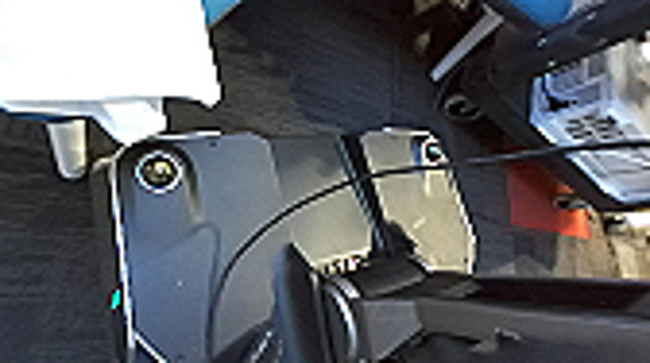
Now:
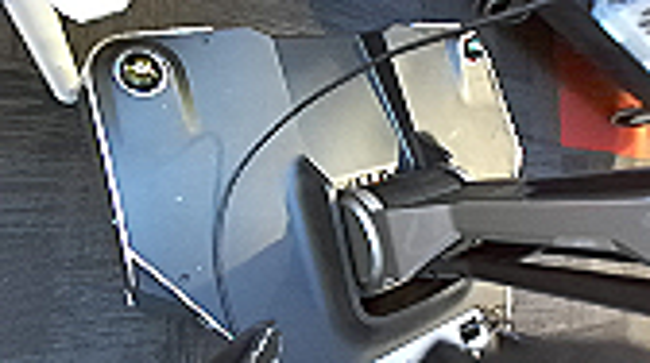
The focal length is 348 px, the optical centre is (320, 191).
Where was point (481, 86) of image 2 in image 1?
[440, 182]
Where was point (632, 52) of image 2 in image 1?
[563, 151]
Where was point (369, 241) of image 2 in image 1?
[346, 325]
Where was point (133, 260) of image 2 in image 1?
[137, 341]
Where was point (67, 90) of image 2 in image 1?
[73, 168]
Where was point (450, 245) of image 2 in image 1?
[415, 334]
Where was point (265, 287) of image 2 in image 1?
out of view
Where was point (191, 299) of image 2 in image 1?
out of view
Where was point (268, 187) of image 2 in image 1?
[259, 272]
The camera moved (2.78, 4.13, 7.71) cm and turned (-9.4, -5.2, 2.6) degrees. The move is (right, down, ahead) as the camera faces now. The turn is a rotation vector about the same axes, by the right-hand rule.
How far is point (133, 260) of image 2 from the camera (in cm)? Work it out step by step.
In image 1: (137, 341)
Lens distortion: small
Corrected for the turn = (137, 341) rotated by (9.4, 5.2, -2.6) degrees = (189, 279)
Parallax in x = 189 - 133 = 56 px
Pixels from centre = 189 - 320 = -131 px
Depth = (focal length · move right - pixels from centre · move ahead) / parallax = (348 · 2.78 - (-131) · 7.71) / 56 = (967.44 - (-1010.01)) / 56 = 1977.45 / 56 = 35.3 cm
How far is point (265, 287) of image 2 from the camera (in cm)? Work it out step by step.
In image 1: out of view, so can't triangulate
Estimated depth ≈ 41.1 cm
